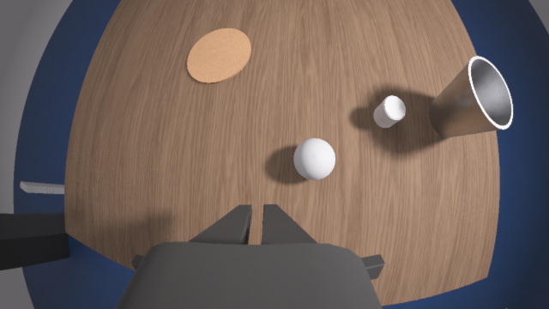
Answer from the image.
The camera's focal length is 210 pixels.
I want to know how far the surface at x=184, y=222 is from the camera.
Roughly 0.220 meters.
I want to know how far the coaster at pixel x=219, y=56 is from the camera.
Roughly 0.242 meters.
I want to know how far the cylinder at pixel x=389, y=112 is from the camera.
Roughly 0.178 meters.
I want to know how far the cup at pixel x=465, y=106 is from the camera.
Roughly 0.129 meters.
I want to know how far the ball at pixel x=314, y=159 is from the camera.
Roughly 0.174 meters.
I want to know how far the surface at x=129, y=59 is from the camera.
Roughly 0.273 meters.
